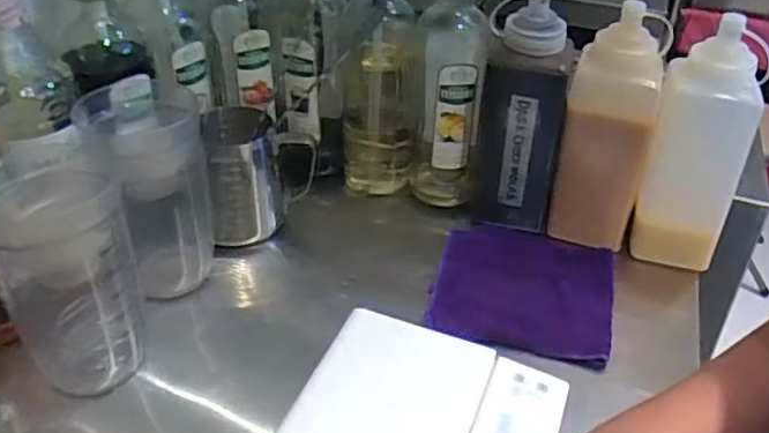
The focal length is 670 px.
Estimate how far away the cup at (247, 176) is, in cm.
64.9
